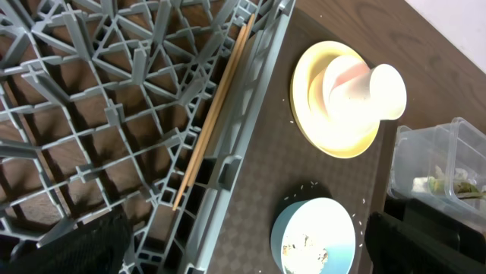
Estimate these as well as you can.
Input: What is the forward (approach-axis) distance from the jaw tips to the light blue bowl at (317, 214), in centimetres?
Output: 19.0 cm
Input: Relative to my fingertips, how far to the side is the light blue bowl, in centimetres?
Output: right 10.2 cm
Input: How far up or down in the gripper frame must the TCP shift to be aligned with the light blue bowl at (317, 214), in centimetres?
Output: down 17.4 cm
